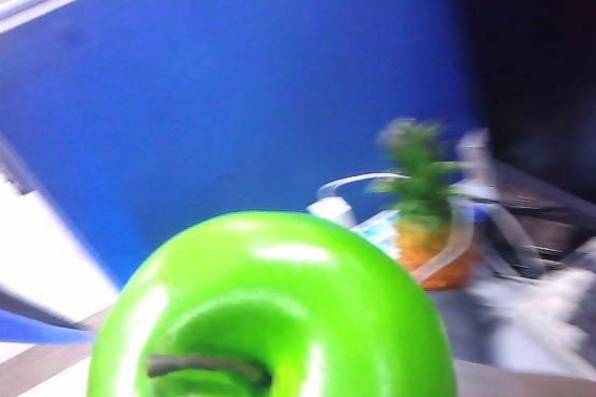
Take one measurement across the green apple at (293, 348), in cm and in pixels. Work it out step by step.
Real span ~ 7.0 cm
Edge pixels: (93, 348), (447, 348)
Span in the image = 447 - 93 = 354 px
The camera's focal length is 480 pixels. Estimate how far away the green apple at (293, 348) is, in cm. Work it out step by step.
Depth = focal length * real span / span in the image = 480 * 7.0 / 354 = 9.5 cm
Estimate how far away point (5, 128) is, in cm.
52.5
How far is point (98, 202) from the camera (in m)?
0.594
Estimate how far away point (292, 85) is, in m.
0.619
